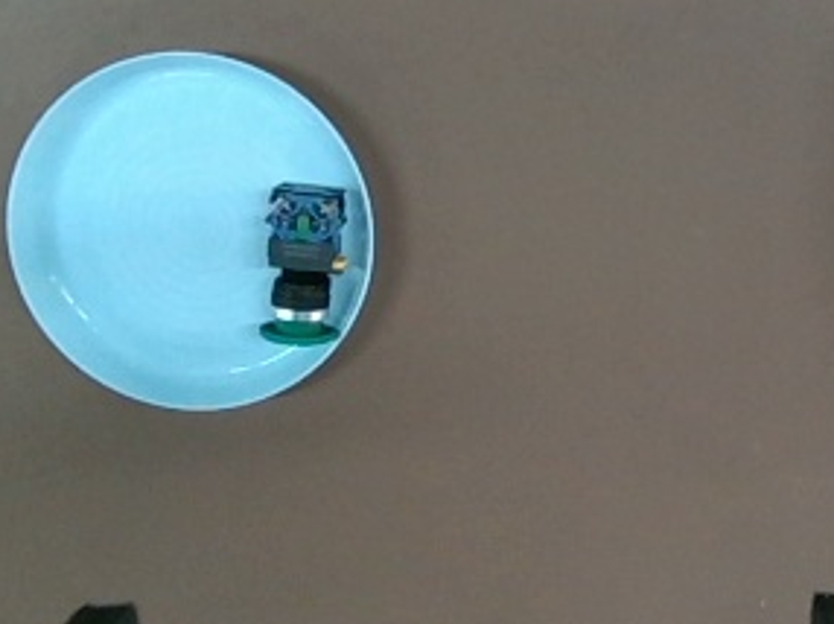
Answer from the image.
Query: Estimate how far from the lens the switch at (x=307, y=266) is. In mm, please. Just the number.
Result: 556
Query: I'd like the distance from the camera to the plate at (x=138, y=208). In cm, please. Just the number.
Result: 58.1
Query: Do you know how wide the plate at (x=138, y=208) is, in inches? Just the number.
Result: 7.3
